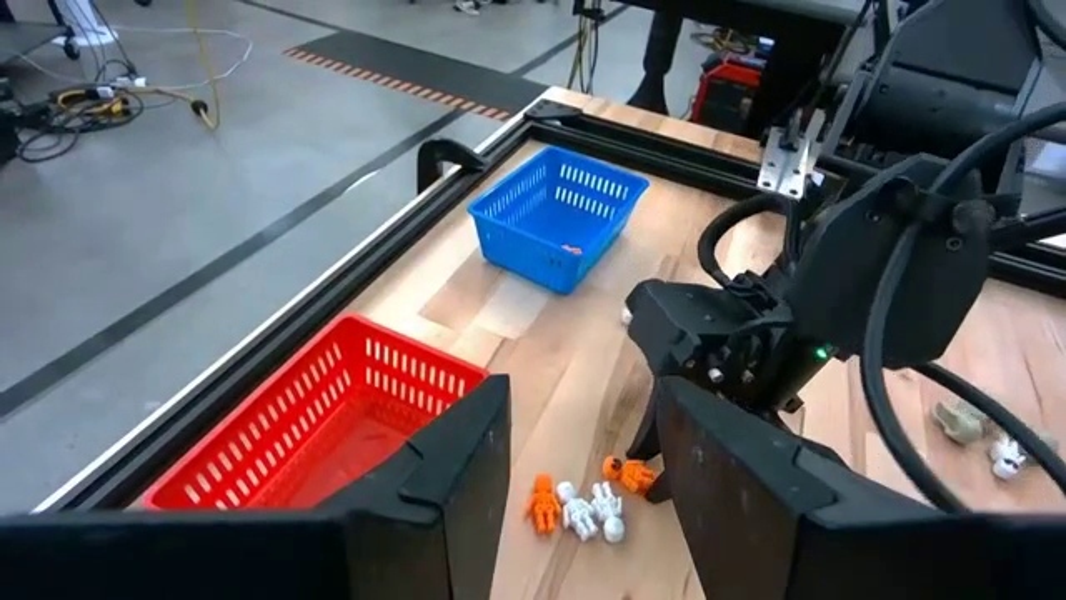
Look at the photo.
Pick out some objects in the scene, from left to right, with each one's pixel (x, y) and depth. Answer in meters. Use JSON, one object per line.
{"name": "red plastic basket", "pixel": [352, 397], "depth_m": 0.367}
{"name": "black floor mat", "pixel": [432, 77], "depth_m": 2.917}
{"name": "orange toy figure", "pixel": [543, 505], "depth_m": 0.319}
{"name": "blue plastic basket", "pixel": [552, 219], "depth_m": 0.559}
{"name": "white toy figure", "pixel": [578, 514], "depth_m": 0.317}
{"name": "white toy figure", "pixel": [607, 505], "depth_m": 0.323}
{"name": "white toy figure", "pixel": [963, 424], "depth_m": 0.392}
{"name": "white toy figure", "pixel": [1006, 455], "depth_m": 0.378}

